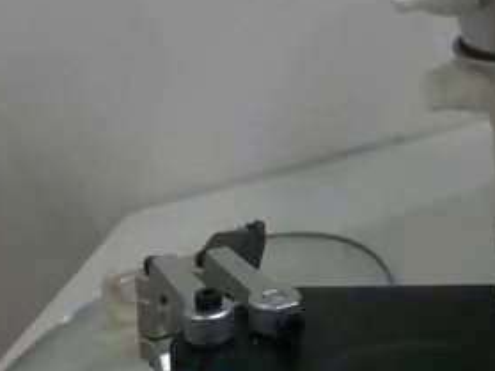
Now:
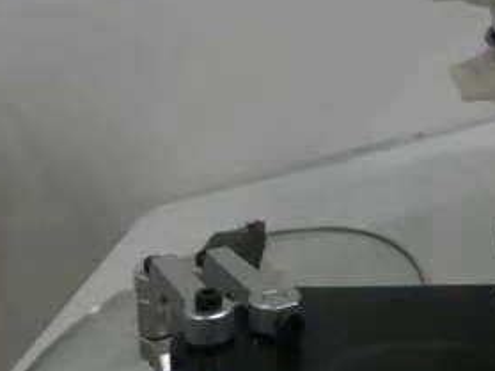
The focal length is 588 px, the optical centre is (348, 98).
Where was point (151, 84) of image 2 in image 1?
[131, 88]
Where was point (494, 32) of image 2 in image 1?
[461, 42]
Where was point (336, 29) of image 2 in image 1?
[315, 33]
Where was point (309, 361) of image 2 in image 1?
on the gripper
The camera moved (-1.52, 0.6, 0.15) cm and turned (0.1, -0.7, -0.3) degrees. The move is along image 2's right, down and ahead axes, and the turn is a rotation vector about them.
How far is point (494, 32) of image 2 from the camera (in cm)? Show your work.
Match in image 1: (461, 42)
Lens distortion: small
With the camera's turn undone = (461, 42) rotated by (-0.1, 0.7, 0.3) degrees = (469, 44)
Parallax in x = 469 − 494 = -25 px
Pixels from centre = 469 − 348 = 121 px
Depth = (focal length × move right − pixels from centre × move ahead) / parallax = (588 × (-1.52) − 121 × 0.15) / (-25) = (-893.76 − 18.15) / (-25) = -911.91 / (-25) = 36.5 cm
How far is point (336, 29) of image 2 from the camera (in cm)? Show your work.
Match in image 1: (315, 33)
Lens distortion: small
With the camera's turn undone = (315, 33) rotated by (-0.1, 0.7, 0.3) degrees = (323, 34)
Parallax in x = 323 − 336 = -13 px
Pixels from centre = 323 − 348 = -25 px
Depth = (focal length × move right − pixels from centre × move ahead) / parallax = (588 × (-1.52) − (-25) × 0.15) / (-13) = (-893.76 − (-3.75)) / (-13) = -890.01 / (-13) = 68.5 cm
